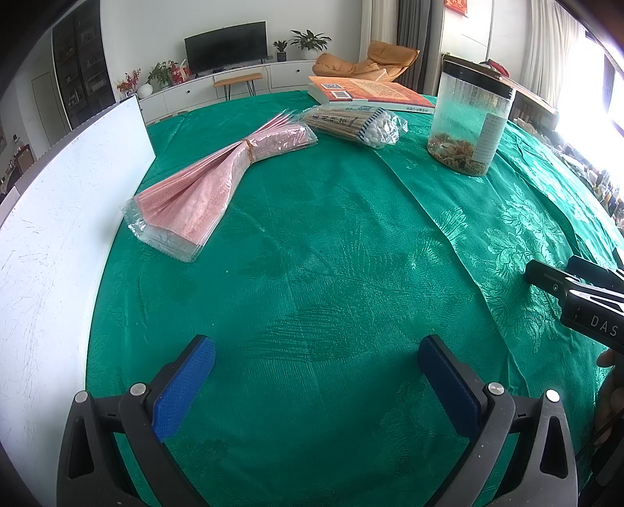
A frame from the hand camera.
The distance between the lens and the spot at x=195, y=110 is 13.9 in.
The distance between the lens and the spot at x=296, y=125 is 8.4 in.
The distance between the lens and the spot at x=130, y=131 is 6.8 in.
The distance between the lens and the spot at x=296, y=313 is 4.7 in.
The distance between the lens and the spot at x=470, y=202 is 6.9 in.
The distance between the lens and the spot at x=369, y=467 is 3.0 in.
